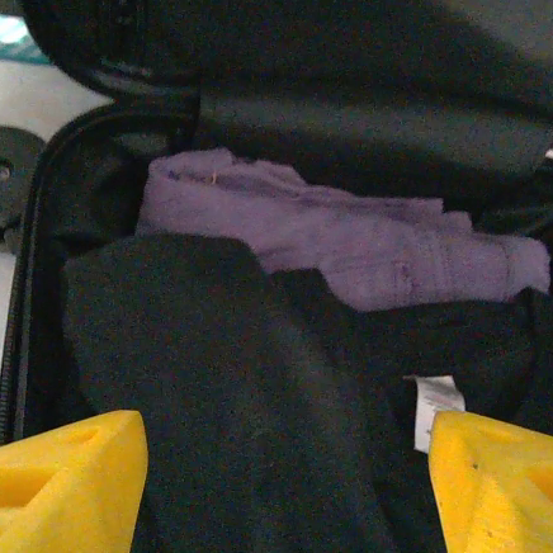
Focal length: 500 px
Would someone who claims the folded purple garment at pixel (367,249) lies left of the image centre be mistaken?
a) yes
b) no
a)
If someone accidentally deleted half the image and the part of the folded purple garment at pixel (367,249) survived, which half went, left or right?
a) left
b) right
a)
